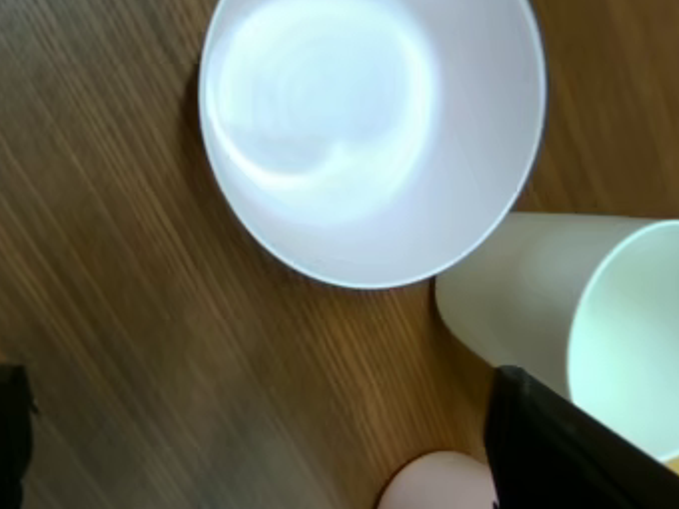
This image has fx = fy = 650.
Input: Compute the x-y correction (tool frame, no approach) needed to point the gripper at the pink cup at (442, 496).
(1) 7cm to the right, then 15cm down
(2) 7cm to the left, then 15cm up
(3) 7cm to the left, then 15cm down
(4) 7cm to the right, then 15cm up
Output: 1
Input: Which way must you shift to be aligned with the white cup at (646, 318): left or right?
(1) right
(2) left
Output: 1
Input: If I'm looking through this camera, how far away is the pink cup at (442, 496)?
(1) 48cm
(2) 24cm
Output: 2
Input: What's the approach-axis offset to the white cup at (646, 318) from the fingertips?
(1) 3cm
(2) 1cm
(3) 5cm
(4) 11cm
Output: 4
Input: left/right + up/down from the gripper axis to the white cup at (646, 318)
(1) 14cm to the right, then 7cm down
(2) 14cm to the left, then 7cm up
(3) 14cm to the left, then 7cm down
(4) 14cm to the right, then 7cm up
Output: 1
